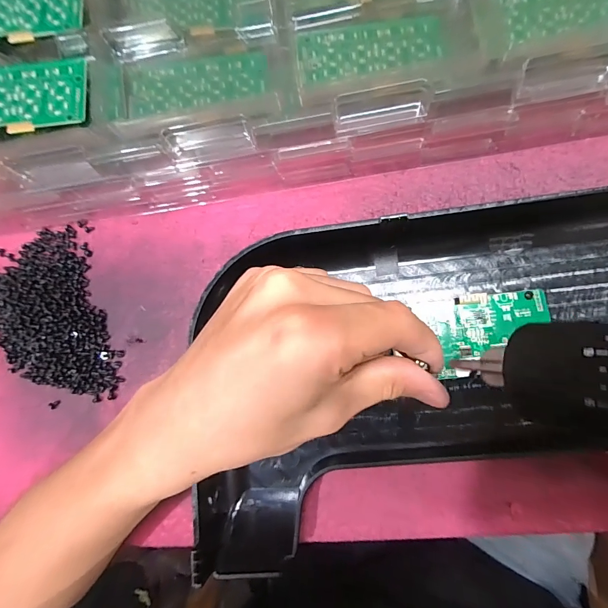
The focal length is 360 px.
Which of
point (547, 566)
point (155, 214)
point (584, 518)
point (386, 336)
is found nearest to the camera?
point (386, 336)

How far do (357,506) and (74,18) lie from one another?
1.198ft

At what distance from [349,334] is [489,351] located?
0.144 metres

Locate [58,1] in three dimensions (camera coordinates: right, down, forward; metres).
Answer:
(-0.167, -0.206, 0.233)

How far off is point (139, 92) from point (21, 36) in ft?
0.289

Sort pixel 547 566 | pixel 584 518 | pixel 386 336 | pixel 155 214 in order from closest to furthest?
pixel 386 336 → pixel 584 518 → pixel 155 214 → pixel 547 566

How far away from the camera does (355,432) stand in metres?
0.230

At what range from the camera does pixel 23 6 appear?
9.15 inches

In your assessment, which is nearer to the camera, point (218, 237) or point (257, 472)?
point (257, 472)

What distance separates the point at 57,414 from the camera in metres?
0.253

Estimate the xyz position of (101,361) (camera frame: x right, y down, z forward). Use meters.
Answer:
(-0.142, 0.040, 0.251)

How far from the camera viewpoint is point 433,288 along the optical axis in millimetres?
237

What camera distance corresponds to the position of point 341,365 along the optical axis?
0.398ft

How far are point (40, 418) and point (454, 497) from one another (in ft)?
0.914

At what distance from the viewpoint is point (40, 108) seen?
22.1cm

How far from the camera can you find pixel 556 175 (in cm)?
24.2

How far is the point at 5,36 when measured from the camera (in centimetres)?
23.1

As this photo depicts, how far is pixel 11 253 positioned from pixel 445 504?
0.351m

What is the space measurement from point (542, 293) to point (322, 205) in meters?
0.150

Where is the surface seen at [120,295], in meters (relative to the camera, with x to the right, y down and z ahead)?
(-0.135, -0.007, 0.261)

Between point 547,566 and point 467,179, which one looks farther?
point 547,566

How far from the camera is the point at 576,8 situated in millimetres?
219
